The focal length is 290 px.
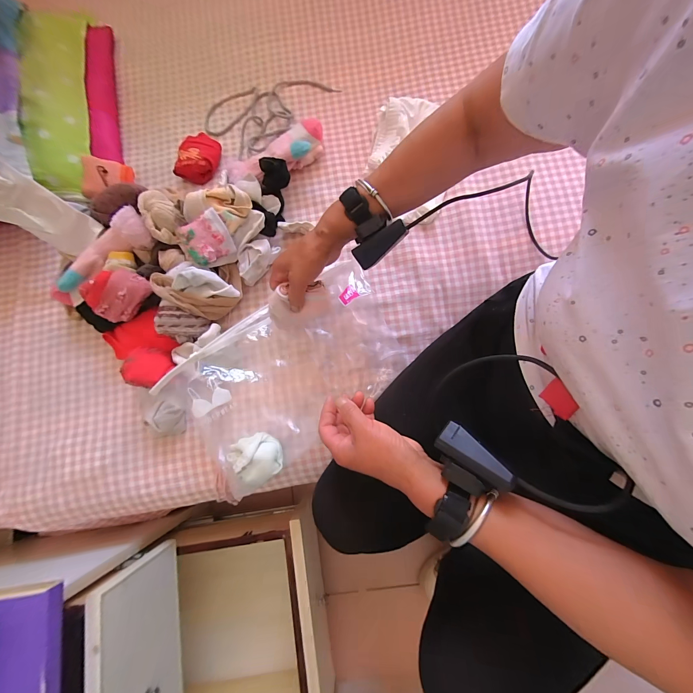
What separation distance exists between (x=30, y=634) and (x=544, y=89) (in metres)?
0.737

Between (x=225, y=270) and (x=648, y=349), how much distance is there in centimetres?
51.6

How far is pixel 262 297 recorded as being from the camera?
0.524m

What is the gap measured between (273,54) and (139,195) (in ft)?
1.603

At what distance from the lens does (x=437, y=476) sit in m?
0.273

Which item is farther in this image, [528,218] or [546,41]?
[528,218]

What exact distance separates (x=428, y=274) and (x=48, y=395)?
2.236 feet

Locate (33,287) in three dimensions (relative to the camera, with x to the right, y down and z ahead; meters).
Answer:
(-0.568, -0.106, 0.528)

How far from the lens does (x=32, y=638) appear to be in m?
0.342

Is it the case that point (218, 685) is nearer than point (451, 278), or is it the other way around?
point (451, 278)

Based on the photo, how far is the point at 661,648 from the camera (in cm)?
17.8

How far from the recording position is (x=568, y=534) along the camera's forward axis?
0.773 feet

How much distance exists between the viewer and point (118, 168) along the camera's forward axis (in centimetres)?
52.8

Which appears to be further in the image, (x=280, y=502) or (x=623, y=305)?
(x=280, y=502)

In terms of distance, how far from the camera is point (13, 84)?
1.693 feet

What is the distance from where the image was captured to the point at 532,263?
0.512m

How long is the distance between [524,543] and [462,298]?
38.7 centimetres

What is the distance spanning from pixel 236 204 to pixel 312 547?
69.7 centimetres

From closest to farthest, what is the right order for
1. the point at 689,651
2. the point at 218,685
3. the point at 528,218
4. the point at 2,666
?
the point at 689,651 < the point at 2,666 < the point at 528,218 < the point at 218,685

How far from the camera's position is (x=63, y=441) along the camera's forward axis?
474mm

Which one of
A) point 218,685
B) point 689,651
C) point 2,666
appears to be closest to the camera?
point 689,651

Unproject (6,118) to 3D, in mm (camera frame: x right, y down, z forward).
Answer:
(-573, -384, 492)

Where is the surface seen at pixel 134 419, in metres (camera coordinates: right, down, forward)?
(-0.353, 0.122, 0.485)
